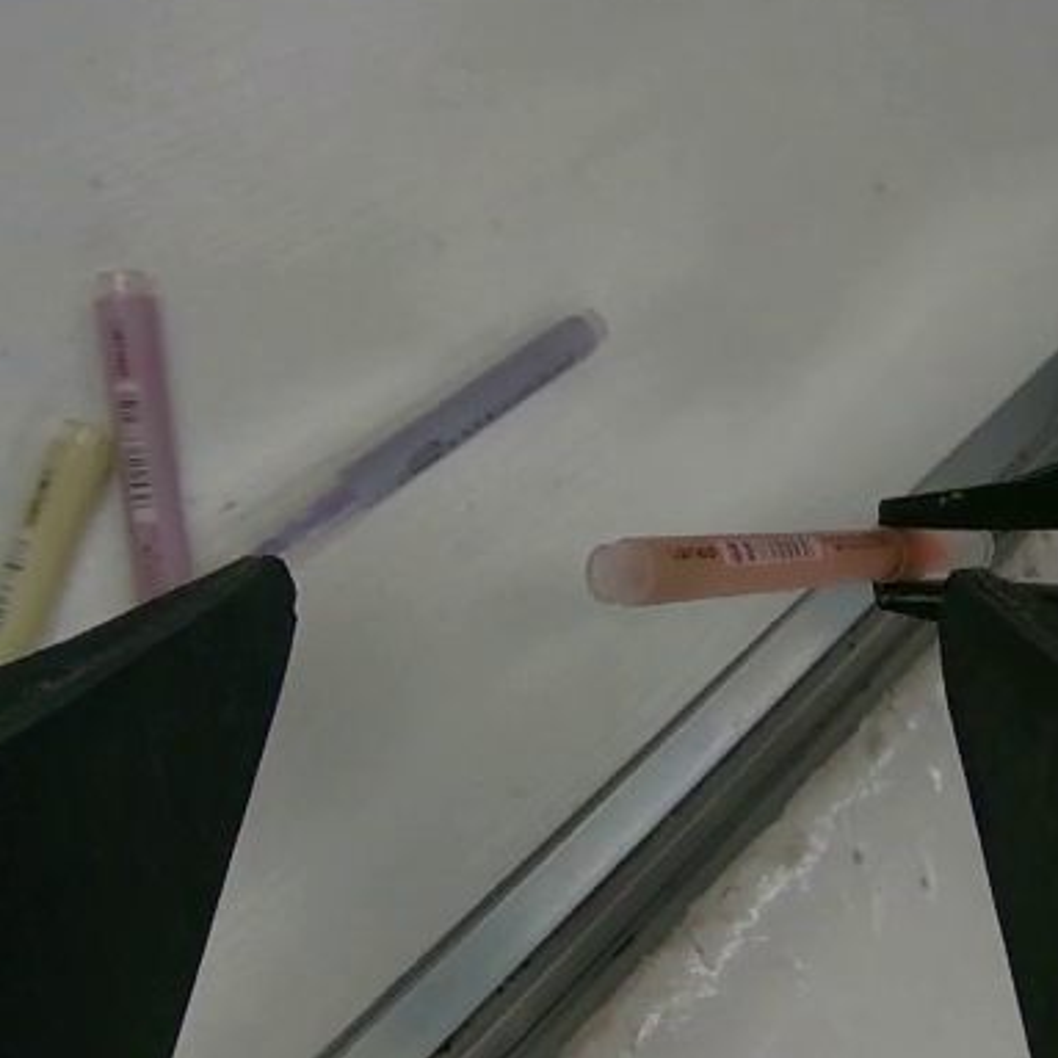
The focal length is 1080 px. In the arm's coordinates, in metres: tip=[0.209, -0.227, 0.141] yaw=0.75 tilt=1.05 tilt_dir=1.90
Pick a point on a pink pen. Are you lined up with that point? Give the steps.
Pink pen: at (139, 426)
Spot straight below the gripper: (311, 546)
Gap right in the picture ≈ -0.038 m
Gap up in the picture ≈ 0.025 m
Picture right, in the arm's axes = (cos(yaw), sin(yaw)) = (cos(0.75), sin(0.75)) = (0.732, 0.682)
Picture up, in the arm's axes = (-sin(yaw), cos(yaw)) = (-0.682, 0.732)
Move = gap right * picture right + gap up * picture up = -0.038 * (0.732, 0.682) + 0.025 * (-0.682, 0.732) = (-0.045, -0.008) m
New position = tip + move = (0.209, -0.227) + (-0.045, -0.008) = (0.164, -0.235) m
Length of the move = sqrt((-0.045)^2 + (-0.008)^2) = 0.046 m
Lined up (within 0.02 m)? 0.046 >= 0.02, so no
